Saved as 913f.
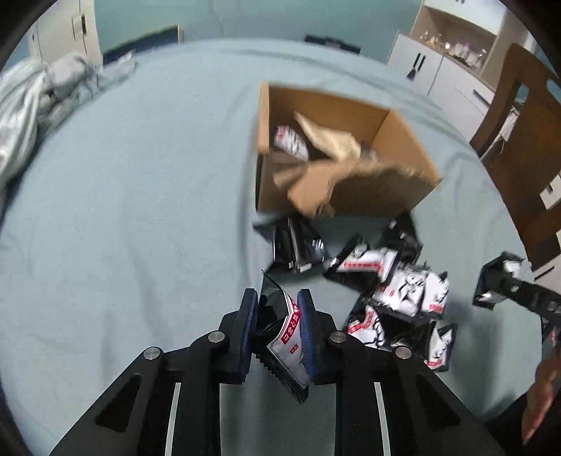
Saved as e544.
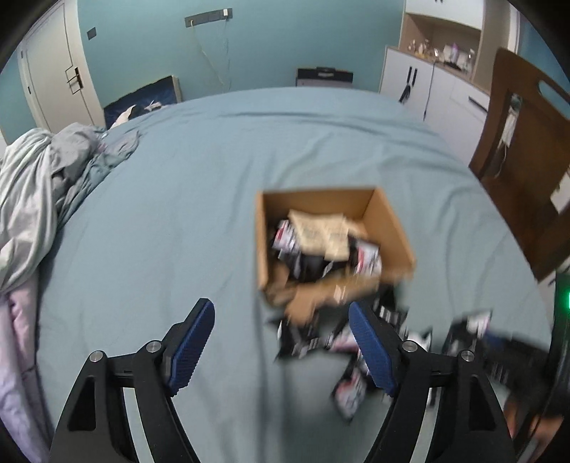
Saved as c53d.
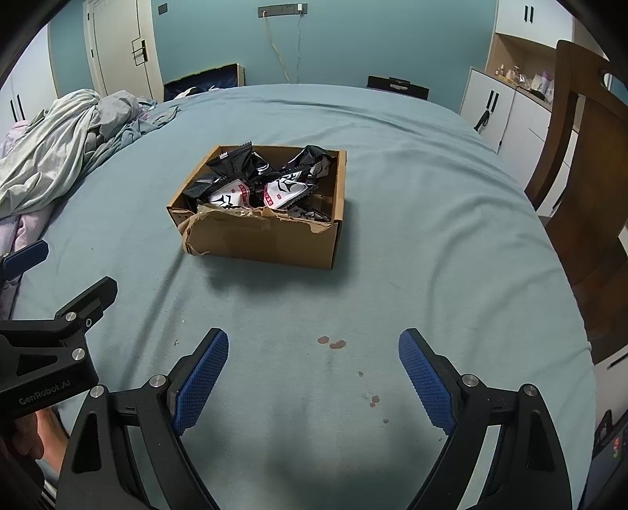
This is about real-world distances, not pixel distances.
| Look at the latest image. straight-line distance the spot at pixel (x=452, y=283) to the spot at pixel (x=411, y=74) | 169 centimetres |
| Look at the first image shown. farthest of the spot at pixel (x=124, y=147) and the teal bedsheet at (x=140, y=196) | the spot at pixel (x=124, y=147) |
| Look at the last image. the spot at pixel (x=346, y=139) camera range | 43 centimetres |
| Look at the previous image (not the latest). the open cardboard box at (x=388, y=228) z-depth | 26 centimetres |
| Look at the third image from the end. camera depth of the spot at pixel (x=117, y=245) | 17 centimetres |
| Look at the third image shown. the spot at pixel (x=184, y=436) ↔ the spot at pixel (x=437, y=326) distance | 27 centimetres |
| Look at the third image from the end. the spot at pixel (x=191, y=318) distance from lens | 15 centimetres |
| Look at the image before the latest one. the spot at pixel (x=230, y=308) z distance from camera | 26 centimetres |
